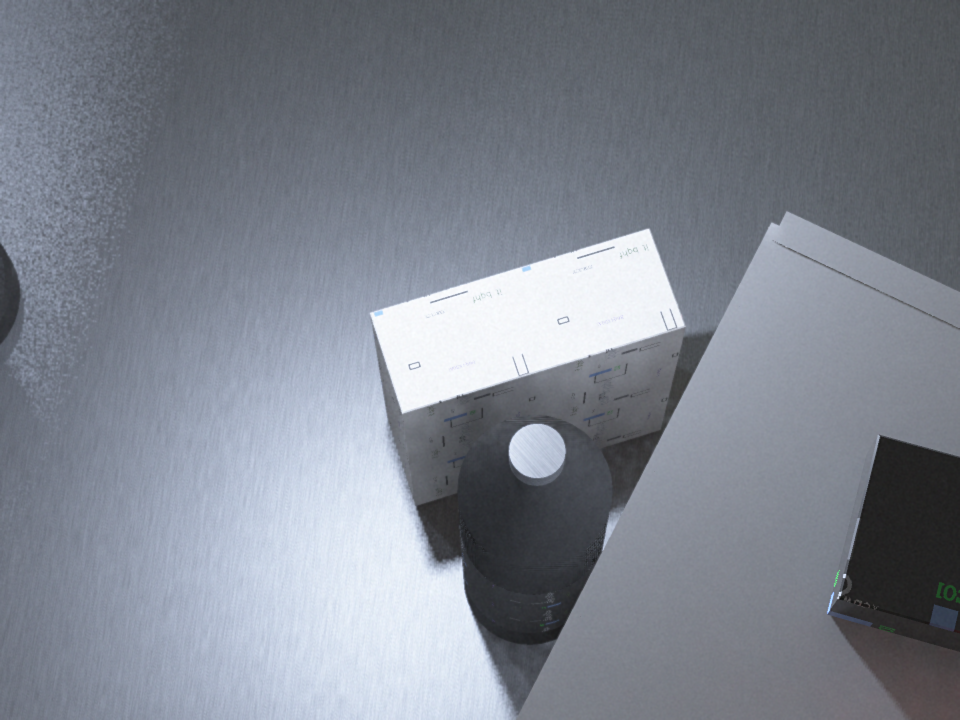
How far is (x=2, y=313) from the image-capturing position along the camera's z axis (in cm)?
150.0

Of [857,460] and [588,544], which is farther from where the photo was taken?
[588,544]

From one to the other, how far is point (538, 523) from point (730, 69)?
1.647 feet

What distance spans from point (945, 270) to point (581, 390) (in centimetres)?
33.0

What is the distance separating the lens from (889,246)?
154.4cm

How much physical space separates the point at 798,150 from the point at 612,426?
0.263 m

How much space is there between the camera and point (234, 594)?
146.9 cm

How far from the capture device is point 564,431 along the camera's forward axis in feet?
4.059

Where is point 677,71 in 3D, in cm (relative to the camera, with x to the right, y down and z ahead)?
(14.2, -20.8, 158.8)

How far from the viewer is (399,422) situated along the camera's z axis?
53.22 inches

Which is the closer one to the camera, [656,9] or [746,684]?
[746,684]

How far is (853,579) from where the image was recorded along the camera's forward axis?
0.831 metres

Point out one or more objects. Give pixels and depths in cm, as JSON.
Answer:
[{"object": "box", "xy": [530, 355], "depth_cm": 129.4}]

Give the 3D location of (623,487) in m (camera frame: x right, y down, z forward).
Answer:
(0.097, 0.086, 1.491)

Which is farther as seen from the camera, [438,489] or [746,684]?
[438,489]

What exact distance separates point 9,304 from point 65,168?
0.119m

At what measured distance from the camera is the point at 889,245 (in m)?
1.544

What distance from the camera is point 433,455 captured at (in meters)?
1.387
